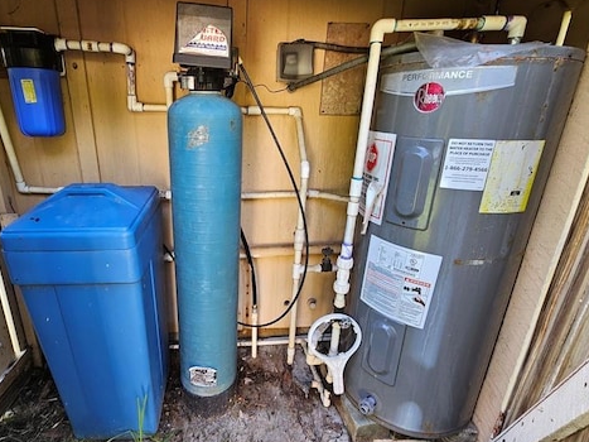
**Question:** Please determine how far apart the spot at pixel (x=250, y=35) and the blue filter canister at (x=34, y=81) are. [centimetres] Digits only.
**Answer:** 68.9

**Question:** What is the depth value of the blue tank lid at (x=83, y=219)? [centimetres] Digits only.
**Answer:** 108.3

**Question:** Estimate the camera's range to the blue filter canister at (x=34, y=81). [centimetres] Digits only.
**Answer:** 120.1

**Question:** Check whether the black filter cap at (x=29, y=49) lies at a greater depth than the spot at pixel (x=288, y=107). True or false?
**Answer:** false

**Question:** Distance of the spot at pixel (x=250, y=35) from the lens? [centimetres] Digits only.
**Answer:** 133.1

